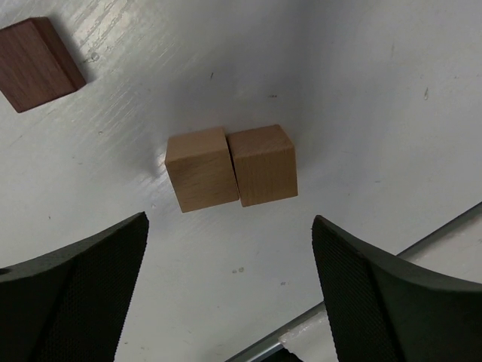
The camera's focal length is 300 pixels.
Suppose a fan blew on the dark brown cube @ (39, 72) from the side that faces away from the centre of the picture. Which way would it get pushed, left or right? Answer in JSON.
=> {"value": "right"}
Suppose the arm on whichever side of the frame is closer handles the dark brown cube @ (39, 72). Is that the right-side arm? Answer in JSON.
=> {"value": "no"}
